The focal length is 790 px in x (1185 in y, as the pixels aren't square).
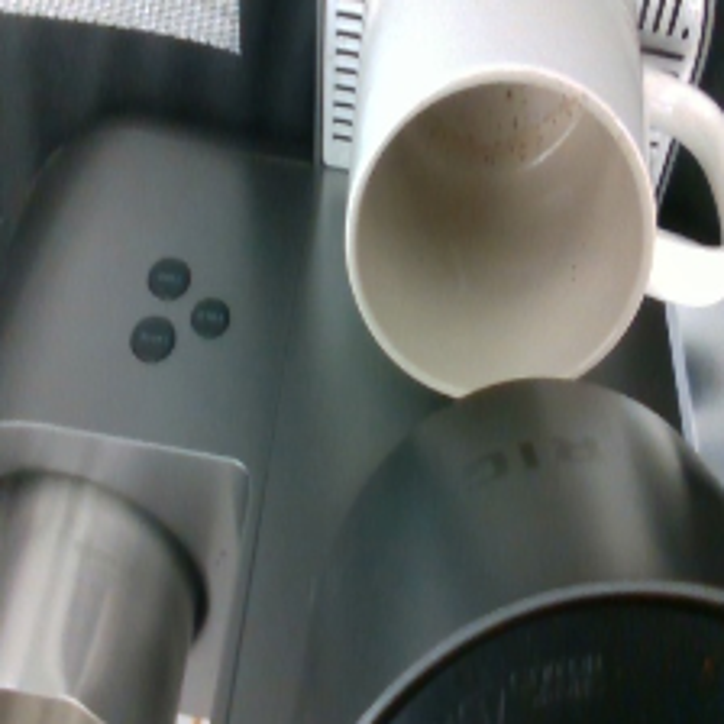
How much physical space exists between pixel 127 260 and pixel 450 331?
0.130 metres

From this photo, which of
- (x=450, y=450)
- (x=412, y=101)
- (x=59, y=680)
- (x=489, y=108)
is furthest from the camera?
(x=489, y=108)

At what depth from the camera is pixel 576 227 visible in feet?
0.953

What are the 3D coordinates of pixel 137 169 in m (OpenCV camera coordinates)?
(-0.101, -0.055, 0.343)

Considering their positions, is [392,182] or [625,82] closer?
[625,82]

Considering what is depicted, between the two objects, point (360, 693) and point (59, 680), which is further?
point (59, 680)

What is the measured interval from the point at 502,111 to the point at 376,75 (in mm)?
81

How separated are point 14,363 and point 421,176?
15.9 centimetres

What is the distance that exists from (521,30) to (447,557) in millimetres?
134

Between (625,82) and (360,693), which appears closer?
(360,693)

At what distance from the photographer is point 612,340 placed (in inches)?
10.21

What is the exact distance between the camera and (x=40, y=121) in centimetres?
38.1

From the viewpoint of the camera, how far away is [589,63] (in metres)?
0.224

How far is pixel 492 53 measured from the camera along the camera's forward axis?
0.218m

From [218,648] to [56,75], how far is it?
0.189m

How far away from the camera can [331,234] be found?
0.332 metres

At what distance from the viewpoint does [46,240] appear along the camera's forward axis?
0.324 m

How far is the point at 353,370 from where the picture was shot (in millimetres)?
298

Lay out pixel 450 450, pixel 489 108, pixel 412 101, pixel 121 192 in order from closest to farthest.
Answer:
pixel 450 450 < pixel 412 101 < pixel 489 108 < pixel 121 192

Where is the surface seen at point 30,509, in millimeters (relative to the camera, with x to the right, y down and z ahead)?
(-125, 35, 292)

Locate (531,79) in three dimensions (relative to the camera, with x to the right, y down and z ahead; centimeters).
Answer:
(4.3, -5.1, 21.6)

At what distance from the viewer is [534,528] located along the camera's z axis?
11.8 centimetres

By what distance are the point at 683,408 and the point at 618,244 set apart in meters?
0.066
